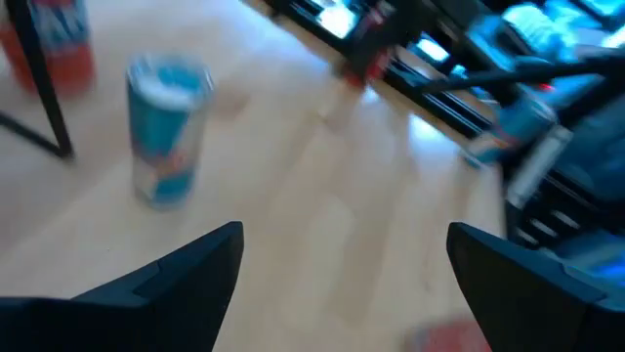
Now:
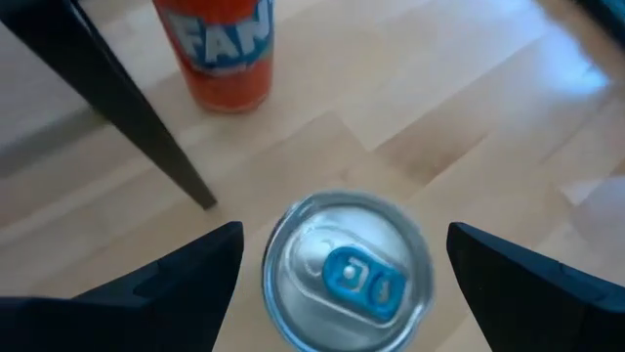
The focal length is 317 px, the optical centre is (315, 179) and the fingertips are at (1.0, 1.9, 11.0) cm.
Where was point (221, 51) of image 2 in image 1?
[54, 28]
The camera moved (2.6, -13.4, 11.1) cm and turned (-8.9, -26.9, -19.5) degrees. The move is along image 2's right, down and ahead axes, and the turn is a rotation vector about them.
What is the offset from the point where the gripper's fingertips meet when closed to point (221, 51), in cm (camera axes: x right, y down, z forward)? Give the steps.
In image 1: (54, 28)
Lens distortion: small
With the camera's turn undone = (54, 28) rotated by (8.9, 26.9, 19.5) degrees = (291, -49)
Shift in y = -49 - 51 = -100 px
Pixels from centre = -49 - 179 = -228 px
Depth = (focal length * move down - pixels from centre * move ahead) / shift = (317 * (-13.4) - (-228) * 11.1) / (-100) = (-4247.8 - (-2530.8)) / (-100) = -1717 / (-100) = 17.2 cm
Right of the camera = (x - centre x) * depth / focal length = (221 - 315) * 17.2 / 317 = -5.1 cm
Down from the camera = (y - centre y) * depth / focal length = (51 - 179) * 17.2 / 317 = -6.9 cm
Offset = (right, down, depth) - fingertips = (-5.1, -6.9, 17.2) - (1.0, 1.9, 11.0) = (-6.1, -8.8, 6.2) cm
Between the fingers? no
